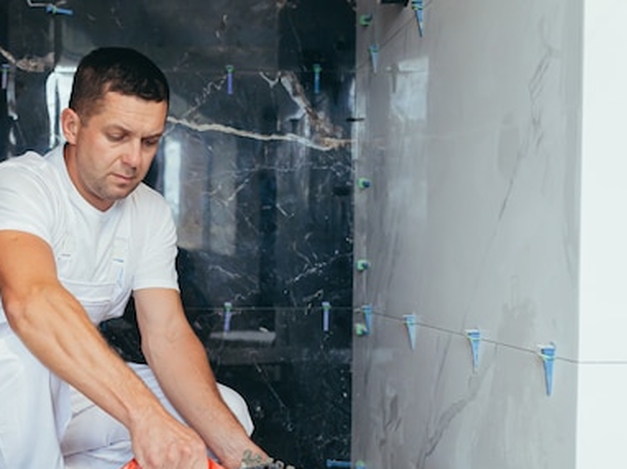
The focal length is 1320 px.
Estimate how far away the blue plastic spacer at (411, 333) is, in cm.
290.8
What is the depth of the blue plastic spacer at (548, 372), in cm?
193.5
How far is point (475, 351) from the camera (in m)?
2.347
